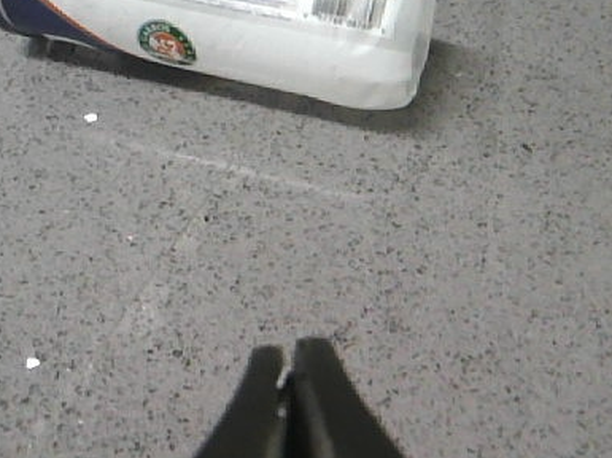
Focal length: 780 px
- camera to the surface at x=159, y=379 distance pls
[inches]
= 11.8
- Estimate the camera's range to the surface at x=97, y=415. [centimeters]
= 29.2
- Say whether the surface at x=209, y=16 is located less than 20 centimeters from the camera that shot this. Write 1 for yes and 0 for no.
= 0
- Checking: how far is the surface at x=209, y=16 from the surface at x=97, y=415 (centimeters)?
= 17.7
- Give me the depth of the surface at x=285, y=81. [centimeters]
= 35.8
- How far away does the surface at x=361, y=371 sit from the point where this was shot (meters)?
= 0.301
